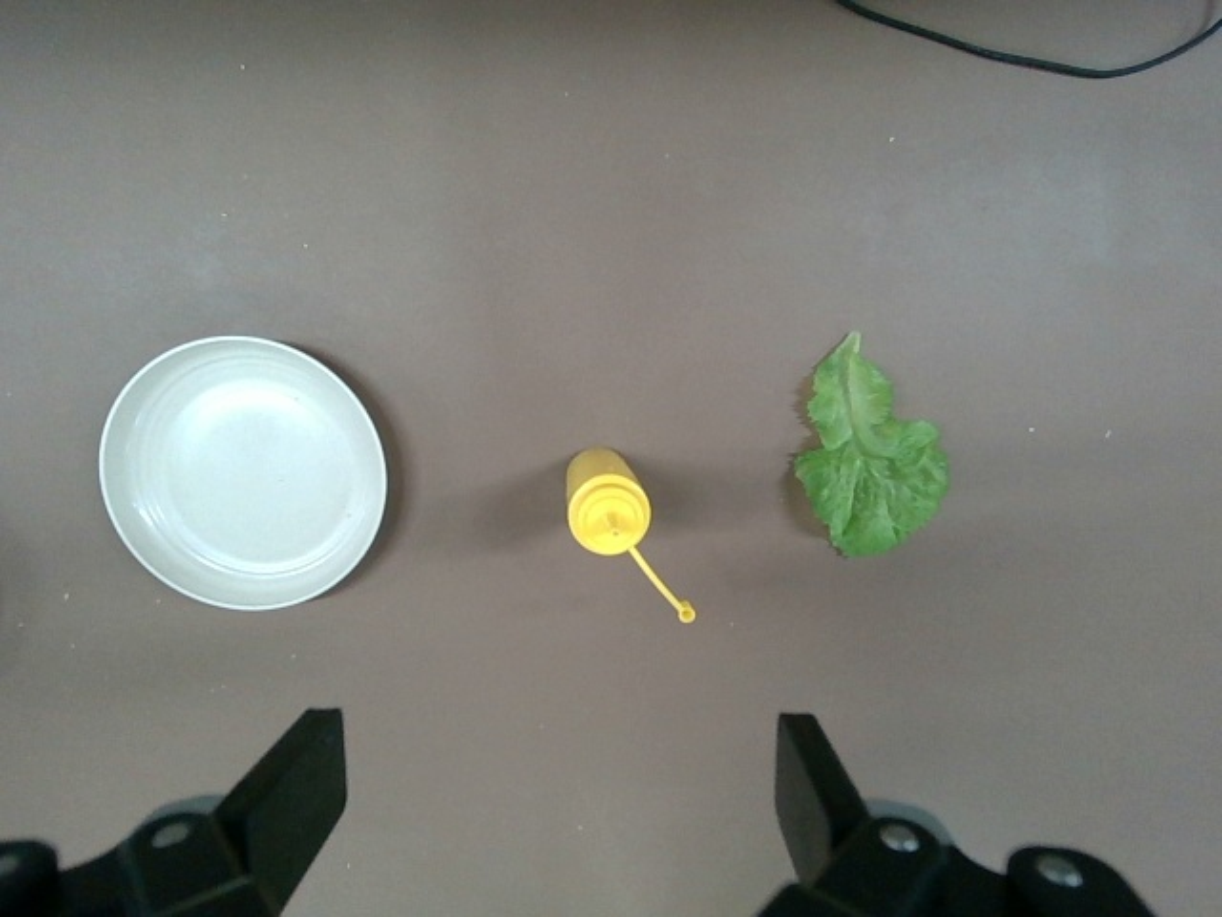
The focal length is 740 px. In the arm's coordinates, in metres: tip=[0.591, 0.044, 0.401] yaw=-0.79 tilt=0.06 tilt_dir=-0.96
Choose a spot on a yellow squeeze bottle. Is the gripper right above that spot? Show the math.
Yellow squeeze bottle: pixel (608, 505)
Where the gripper would land: (566, 494)
Error right in the picture ≈ 0.023 m
Error up in the picture ≈ 0.004 m
Picture right, in the arm's axes = (cos(yaw), sin(yaw)) = (cos(-0.79), sin(-0.79)) = (0.704, -0.710)
Picture up, in the arm's axes = (-sin(yaw), cos(yaw)) = (0.710, 0.704)
Move = error right × picture right + error up × picture up = 0.023 × (0.704, -0.710) + 0.004 × (0.710, 0.704) = (0.019, -0.014) m
Target = tip + move = (0.591, 0.044) + (0.019, -0.014) = (0.610, 0.030) m
Distance to move = √(0.019² + (-0.014)²) = 0.024 m
Lined up (within 0.02 m)? 0.024 ≥ 0.02, so no
